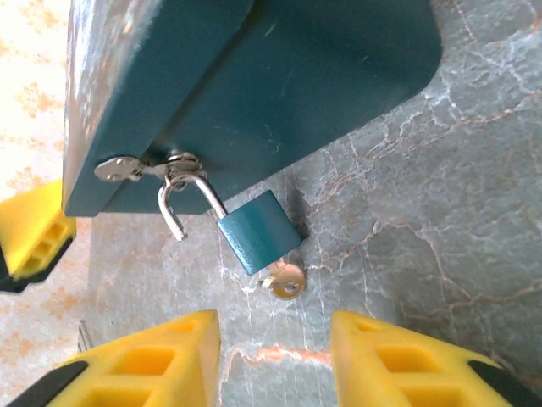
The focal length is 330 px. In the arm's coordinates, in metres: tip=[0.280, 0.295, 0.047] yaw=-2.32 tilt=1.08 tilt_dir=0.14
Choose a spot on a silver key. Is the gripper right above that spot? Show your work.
Silver key: pixel (285, 280)
Where the gripper would land: (349, 313)
Offset right in the picture: about -0.026 m
Offset up in the picture: about 0.009 m
Picture right, in the arm's axes = (cos(yaw), sin(yaw)) = (cos(-2.32), sin(-2.32)) = (-0.681, -0.732)
Picture up, in the arm's axes = (-sin(yaw), cos(yaw)) = (0.732, -0.681)
Move = offset right * picture right + offset up * picture up = -0.026 * (-0.681, -0.732) + 0.009 * (0.732, -0.681) = (0.024, 0.013) m
Goal = tip + move = (0.280, 0.295) + (0.024, 0.013) = (0.304, 0.308) m
Distance to move = sqrt(0.024^2 + 0.013^2) = 0.027 m
Lined up (within 0.02 m)? 0.027 >= 0.02, so no
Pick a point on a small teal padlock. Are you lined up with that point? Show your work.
Small teal padlock: pixel (258, 231)
Where the gripper would land: (349, 313)
Offset right in the picture: about -0.022 m
Offset up in the picture: about 0.028 m
Picture right, in the arm's axes = (cos(yaw), sin(yaw)) = (cos(-2.32), sin(-2.32)) = (-0.681, -0.732)
Picture up, in the arm's axes = (-sin(yaw), cos(yaw)) = (0.732, -0.681)
Move = offset right * picture right + offset up * picture up = -0.022 * (-0.681, -0.732) + 0.028 * (0.732, -0.681) = (0.035, -0.003) m
Goal = tip + move = (0.280, 0.295) + (0.035, -0.003) = (0.315, 0.292) m
Distance to move = sqrt(0.035^2 + (-0.003)^2) = 0.035 m
Lined up (within 0.02 m)? 0.035 >= 0.02, so no
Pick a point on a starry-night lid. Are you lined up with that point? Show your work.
Starry-night lid: pixel (279, 76)
Where the gripper would land: (349, 313)
Offset right in the picture: about 0.019 m, after correcting for the viewing angle (in raw pixels, the point is left of the landing spot)
Offset up in the picture: about 0.062 m
Picture right, in the arm's axes = (cos(yaw), sin(yaw)) = (cos(-2.32), sin(-2.32)) = (-0.681, -0.732)
Picture up, in the arm's axes = (-sin(yaw), cos(yaw)) = (0.732, -0.681)
Move = offset right * picture right + offset up * picture up = 0.019 * (-0.681, -0.732) + 0.062 * (0.732, -0.681) = (0.032, -0.056) m
Goal = tip + move = (0.280, 0.295) + (0.032, -0.056) = (0.312, 0.239) m
Distance to move = sqrt(0.032^2 + (-0.056)^2) = 0.064 m
Lined up (within 0.02 m)? 0.064 >= 0.02, so no
